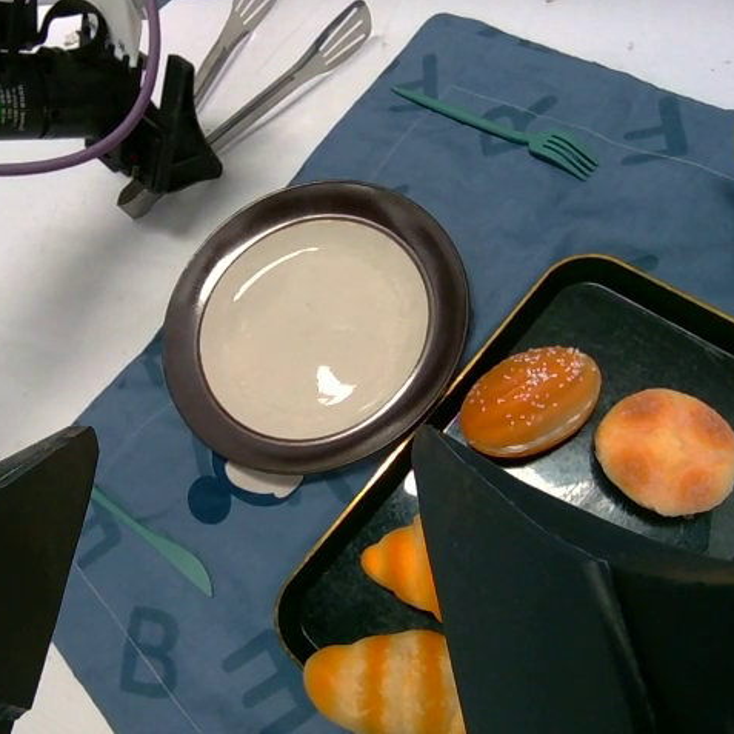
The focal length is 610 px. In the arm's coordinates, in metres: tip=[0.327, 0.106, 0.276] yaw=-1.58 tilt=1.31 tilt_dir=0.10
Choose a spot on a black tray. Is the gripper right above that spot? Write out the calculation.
Black tray: pixel (653, 337)
Spot straight below the gripper: (404, 548)
Gap right in the image: about 0.156 m
Gap up in the image: about 0.124 m
Image right, in the arm's axes = (cos(yaw), sin(yaw)) = (cos(-1.58), sin(-1.58)) = (-0.009, -1.000)
Image up, in the arm's axes = (-sin(yaw), cos(yaw)) = (1.000, -0.009)
Move = gap right * image right + gap up * image up = 0.156 * (-0.009, -1.000) + 0.124 * (1.000, -0.009) = (0.123, -0.157) m
Goal = tip + move = (0.327, 0.106) + (0.123, -0.157) = (0.450, -0.051) m
Distance to move = sqrt(0.123^2 + (-0.157)^2) = 0.199 m
Lined up (within 0.02 m)? 0.199 >= 0.02, so no
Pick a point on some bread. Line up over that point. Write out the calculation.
Bread: pixel (667, 448)
Spot straight below the gripper: (404, 548)
Gap right in the image: about 0.141 m
Gap up in the image: about 0.045 m
Image right, in the arm's axes = (cos(yaw), sin(yaw)) = (cos(-1.58), sin(-1.58)) = (-0.009, -1.000)
Image up, in the arm's axes = (-sin(yaw), cos(yaw)) = (1.000, -0.009)
Move = gap right * image right + gap up * image up = 0.141 * (-0.009, -1.000) + 0.045 * (1.000, -0.009) = (0.044, -0.141) m
Goal = tip + move = (0.327, 0.106) + (0.044, -0.141) = (0.371, -0.035) m
Distance to move = sqrt(0.044^2 + (-0.141)^2) = 0.148 m
Lined up before the move (within 0.02 m)? 0.148 >= 0.02, so no
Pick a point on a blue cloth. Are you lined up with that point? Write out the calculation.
Blue cloth: pixel (171, 657)
Spot straight below the gripper: (404, 548)
Gap right in the image: about -0.164 m
Gap up in the image: about -0.062 m
Image right, in the arm's axes = (cos(yaw), sin(yaw)) = (cos(-1.58), sin(-1.58)) = (-0.009, -1.000)
Image up, in the arm's axes = (-sin(yaw), cos(yaw)) = (1.000, -0.009)
Move = gap right * image right + gap up * image up = -0.164 * (-0.009, -1.000) + (-0.062) * (1.000, -0.009) = (-0.061, 0.165) m
Goal = tip + move = (0.327, 0.106) + (-0.061, 0.165) = (0.266, 0.271) m
Distance to move = sqrt((-0.061)^2 + 0.165^2) = 0.176 m
Lined up (within 0.02 m)? 0.176 >= 0.02, so no
